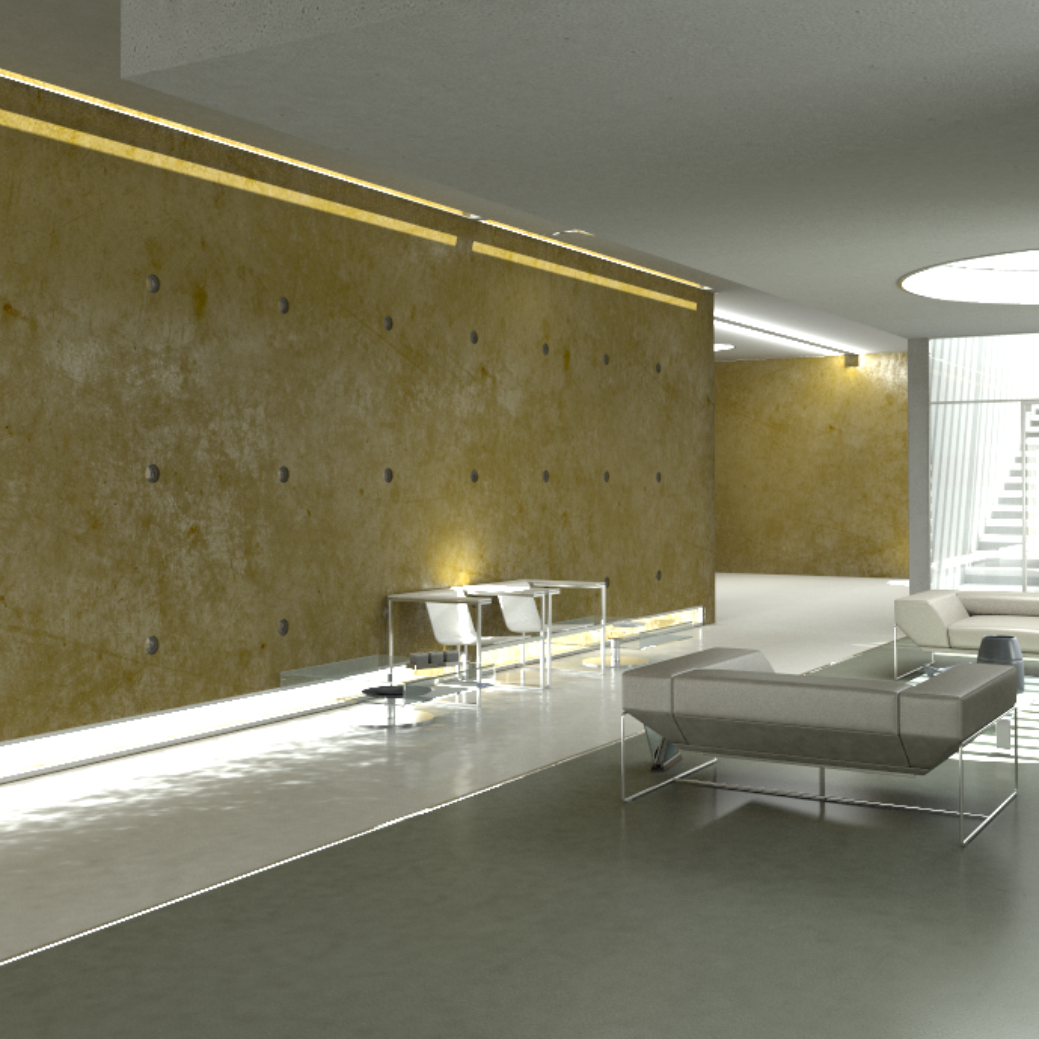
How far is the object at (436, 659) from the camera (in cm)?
799.5
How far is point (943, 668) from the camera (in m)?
7.83
